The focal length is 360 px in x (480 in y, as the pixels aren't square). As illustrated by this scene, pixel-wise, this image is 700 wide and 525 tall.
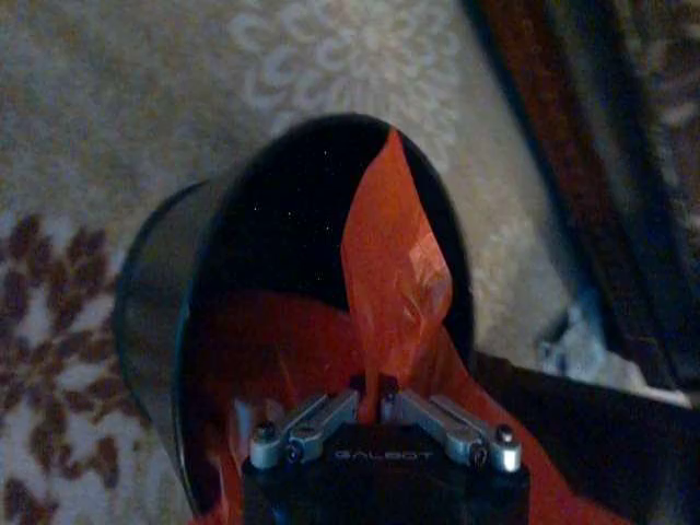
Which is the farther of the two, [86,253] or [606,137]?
[606,137]

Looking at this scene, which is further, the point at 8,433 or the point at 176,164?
the point at 176,164

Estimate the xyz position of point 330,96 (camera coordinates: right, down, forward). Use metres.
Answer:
(-0.035, -0.182, 0.507)

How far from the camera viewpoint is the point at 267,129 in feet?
1.47

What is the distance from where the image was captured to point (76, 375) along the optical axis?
32.8 centimetres

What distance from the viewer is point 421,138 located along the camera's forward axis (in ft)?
2.04

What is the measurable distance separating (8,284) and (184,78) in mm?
217

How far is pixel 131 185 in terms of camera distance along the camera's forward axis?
14.09 inches

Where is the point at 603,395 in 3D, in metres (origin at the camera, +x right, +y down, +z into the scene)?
(0.380, 0.148, 0.541)

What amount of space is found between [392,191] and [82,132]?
1.046ft

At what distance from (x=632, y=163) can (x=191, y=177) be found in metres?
0.76

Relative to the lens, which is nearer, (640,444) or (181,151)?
(181,151)

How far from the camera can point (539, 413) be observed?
586 mm

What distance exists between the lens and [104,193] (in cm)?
34.4

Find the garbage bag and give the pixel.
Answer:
(394,272)

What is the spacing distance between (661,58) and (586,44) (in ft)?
0.47

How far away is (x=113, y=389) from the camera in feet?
1.13

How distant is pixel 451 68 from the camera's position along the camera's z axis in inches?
26.19

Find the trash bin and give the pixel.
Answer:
(154, 295)
